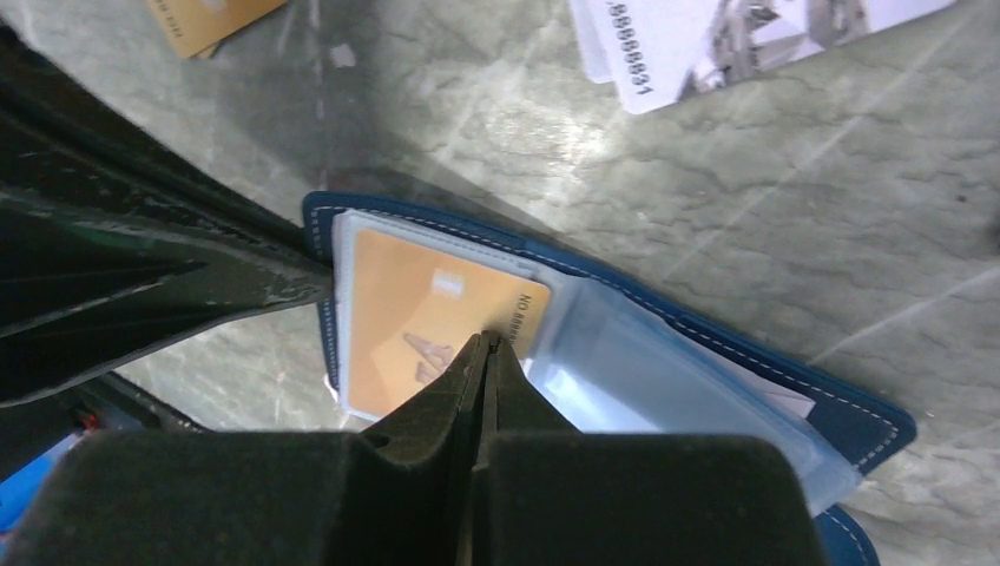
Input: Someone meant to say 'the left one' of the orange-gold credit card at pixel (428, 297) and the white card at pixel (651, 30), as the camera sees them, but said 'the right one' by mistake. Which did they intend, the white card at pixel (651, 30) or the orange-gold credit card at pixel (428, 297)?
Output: the orange-gold credit card
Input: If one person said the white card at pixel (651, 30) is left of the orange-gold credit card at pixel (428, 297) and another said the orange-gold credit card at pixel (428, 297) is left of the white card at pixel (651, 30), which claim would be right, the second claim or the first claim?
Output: the second claim
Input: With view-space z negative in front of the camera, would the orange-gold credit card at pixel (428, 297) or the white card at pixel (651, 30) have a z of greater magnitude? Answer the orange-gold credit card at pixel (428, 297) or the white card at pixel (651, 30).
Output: the orange-gold credit card
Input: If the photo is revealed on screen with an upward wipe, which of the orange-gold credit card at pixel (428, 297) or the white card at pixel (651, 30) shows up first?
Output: the orange-gold credit card
